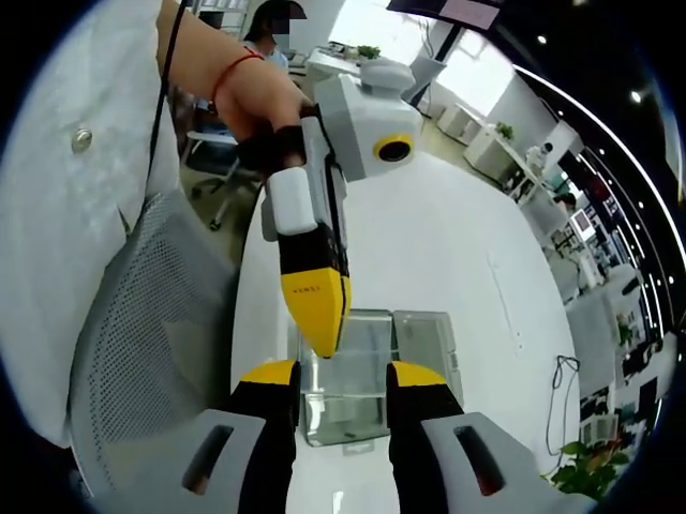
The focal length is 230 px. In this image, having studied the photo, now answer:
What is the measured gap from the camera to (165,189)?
15.0 centimetres

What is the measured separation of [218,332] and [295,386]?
8.58 inches

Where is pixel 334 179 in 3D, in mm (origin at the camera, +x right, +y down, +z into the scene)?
(-6, -60, 158)

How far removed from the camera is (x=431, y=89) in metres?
3.49

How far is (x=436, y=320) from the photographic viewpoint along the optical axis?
323 millimetres

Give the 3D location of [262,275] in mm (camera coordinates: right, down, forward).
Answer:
(-112, 19, 297)

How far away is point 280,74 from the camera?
117 millimetres

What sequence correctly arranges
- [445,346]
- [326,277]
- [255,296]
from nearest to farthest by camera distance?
[326,277], [255,296], [445,346]

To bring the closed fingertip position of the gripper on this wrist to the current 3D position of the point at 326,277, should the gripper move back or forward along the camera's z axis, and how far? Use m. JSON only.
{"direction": "back", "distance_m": 0.020}

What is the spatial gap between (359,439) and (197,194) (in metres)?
1.45

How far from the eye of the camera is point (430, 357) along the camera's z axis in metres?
0.29

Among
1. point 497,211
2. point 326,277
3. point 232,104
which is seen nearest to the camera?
point 326,277

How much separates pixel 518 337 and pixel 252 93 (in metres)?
0.65

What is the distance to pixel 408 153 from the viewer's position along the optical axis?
0.14 metres

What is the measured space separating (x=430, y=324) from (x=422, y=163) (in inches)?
22.59

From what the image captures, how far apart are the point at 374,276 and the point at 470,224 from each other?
15.86 inches

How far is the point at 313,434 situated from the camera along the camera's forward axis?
0.19 meters

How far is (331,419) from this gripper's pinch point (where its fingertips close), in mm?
163

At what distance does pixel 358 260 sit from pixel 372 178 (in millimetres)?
249

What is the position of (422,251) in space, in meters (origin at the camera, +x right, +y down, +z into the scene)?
(0.159, -0.022, 0.435)

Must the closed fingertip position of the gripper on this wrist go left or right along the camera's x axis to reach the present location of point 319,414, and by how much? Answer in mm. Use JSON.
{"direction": "left", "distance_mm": 32}

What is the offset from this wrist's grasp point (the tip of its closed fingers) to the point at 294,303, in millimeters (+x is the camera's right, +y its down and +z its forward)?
(-29, -41, -16)

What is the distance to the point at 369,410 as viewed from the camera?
0.24 metres

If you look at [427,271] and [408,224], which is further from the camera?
[408,224]

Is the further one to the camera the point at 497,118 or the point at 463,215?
the point at 497,118

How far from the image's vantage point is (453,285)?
1.369ft

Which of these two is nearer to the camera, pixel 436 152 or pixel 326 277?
pixel 326 277
